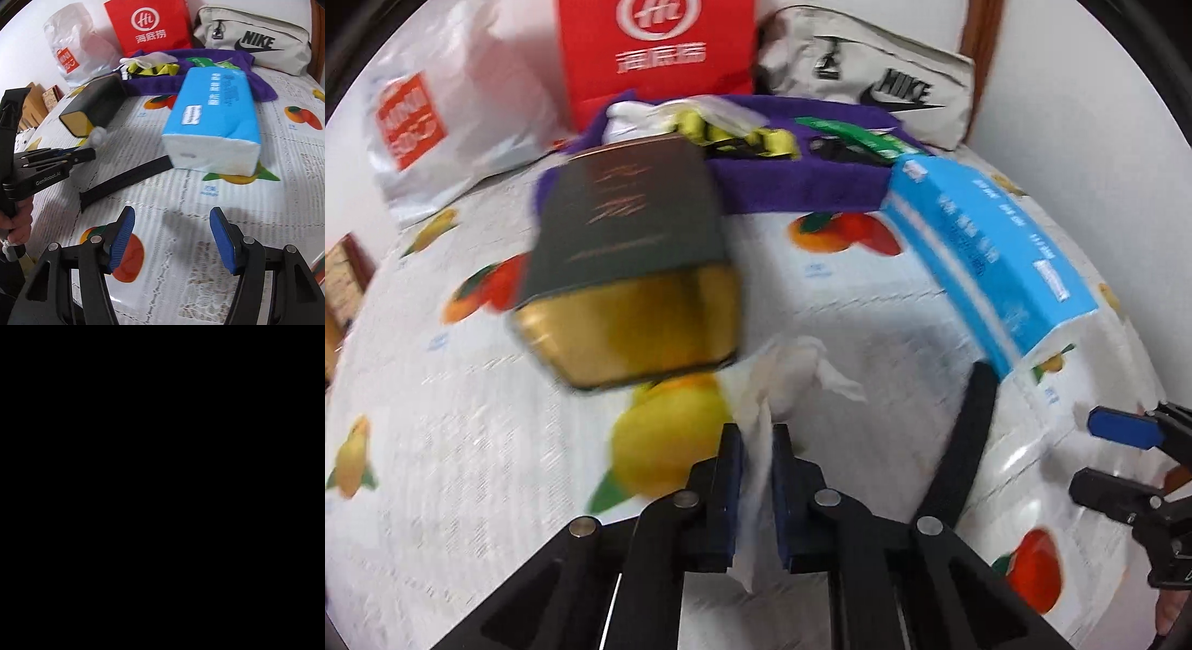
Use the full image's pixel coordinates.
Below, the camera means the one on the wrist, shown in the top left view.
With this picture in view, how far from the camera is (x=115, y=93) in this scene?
0.262 m

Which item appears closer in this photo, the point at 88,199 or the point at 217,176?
the point at 217,176

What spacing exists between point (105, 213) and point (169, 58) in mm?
358

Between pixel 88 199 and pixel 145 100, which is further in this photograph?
pixel 145 100

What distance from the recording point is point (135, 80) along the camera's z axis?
265 millimetres

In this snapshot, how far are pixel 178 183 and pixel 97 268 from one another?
0.120m

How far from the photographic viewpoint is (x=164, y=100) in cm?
26.2

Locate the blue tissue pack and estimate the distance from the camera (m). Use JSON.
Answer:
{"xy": [214, 118], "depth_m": 0.126}

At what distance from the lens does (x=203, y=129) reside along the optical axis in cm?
12.2

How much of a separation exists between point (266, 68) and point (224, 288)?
470 mm

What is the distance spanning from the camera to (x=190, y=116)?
0.134 meters

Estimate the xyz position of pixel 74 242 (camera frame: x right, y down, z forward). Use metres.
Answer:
(-0.110, 0.096, 0.147)

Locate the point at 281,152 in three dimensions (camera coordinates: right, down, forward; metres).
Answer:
(0.147, -0.015, 0.150)

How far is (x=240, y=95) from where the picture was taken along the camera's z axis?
0.137m

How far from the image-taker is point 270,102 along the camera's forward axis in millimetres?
203

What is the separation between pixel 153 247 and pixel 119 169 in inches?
4.17

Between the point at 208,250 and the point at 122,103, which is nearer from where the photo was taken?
the point at 208,250

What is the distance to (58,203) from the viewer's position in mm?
187
